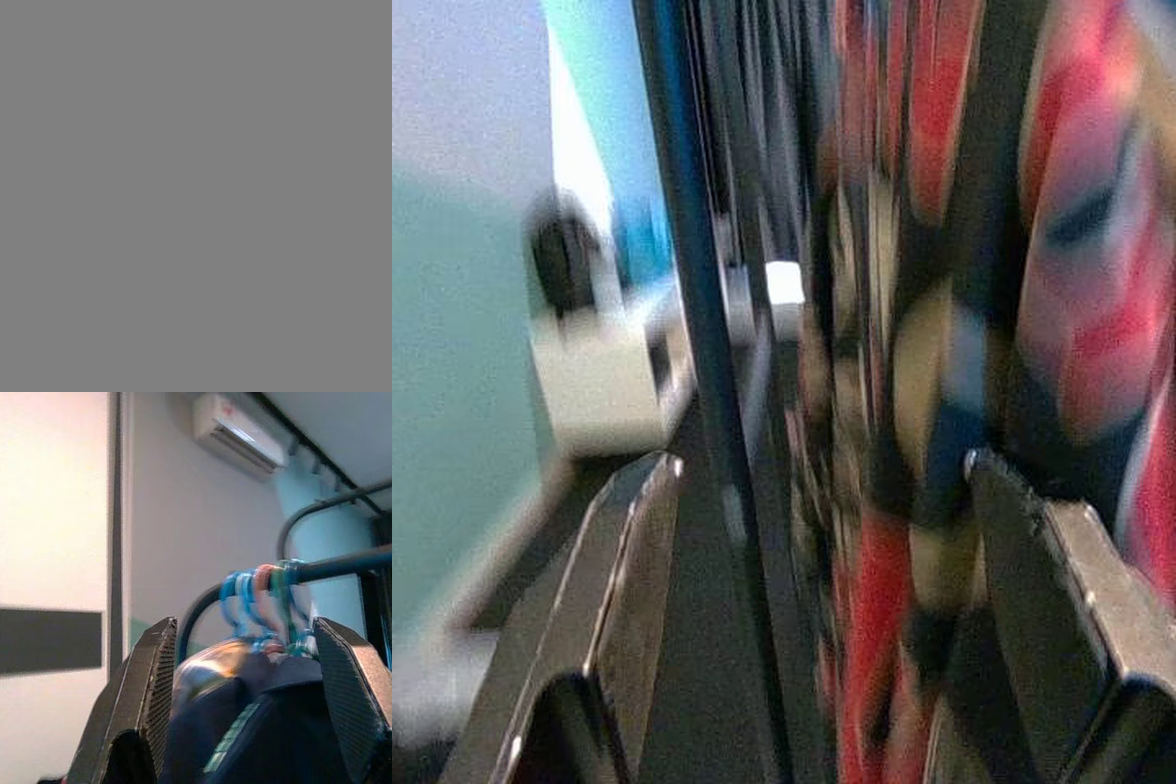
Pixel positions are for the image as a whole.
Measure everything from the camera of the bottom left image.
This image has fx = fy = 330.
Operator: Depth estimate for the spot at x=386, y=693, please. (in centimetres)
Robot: 7.0 centimetres
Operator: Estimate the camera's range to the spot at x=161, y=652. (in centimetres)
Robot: 8.8 centimetres
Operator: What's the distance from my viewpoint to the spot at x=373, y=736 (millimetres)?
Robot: 66 millimetres
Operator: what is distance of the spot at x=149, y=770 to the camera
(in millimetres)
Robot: 73 millimetres
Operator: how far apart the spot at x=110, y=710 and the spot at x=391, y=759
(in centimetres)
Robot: 5.8 centimetres
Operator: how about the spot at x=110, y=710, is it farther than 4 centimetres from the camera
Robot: yep
